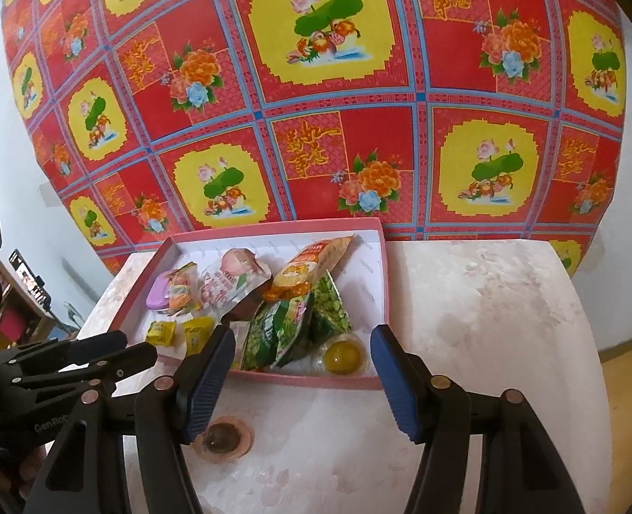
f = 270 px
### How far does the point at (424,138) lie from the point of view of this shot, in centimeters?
21.5cm

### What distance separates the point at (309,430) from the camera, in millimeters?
163mm

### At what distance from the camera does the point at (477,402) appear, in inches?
2.6in

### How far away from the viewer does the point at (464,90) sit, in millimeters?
172mm

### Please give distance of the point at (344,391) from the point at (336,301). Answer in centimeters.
7.0cm

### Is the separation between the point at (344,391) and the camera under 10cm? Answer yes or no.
no

